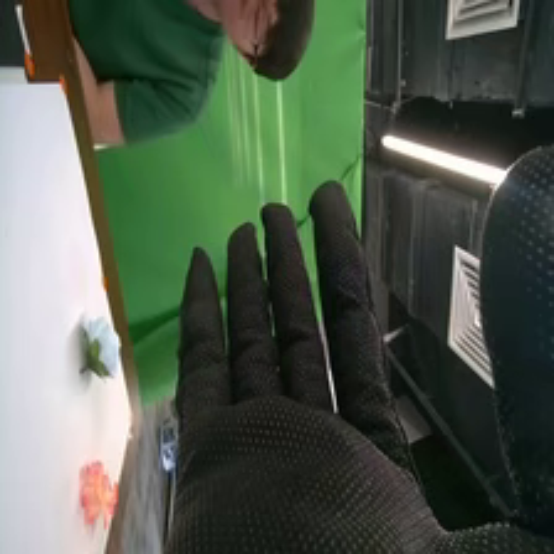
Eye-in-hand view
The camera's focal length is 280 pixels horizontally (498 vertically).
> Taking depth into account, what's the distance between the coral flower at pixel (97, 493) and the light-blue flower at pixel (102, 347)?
roughly 8.7 centimeters
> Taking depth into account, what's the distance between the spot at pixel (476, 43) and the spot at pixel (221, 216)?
roughly 155.6 centimeters
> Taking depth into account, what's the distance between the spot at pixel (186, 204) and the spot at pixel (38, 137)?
roughly 102.9 centimeters
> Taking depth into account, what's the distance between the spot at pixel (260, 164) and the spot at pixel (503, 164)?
roughly 140.1 centimeters
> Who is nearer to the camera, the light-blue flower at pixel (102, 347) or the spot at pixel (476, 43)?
The light-blue flower at pixel (102, 347).
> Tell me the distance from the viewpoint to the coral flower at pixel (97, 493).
Around 29.6 centimeters.
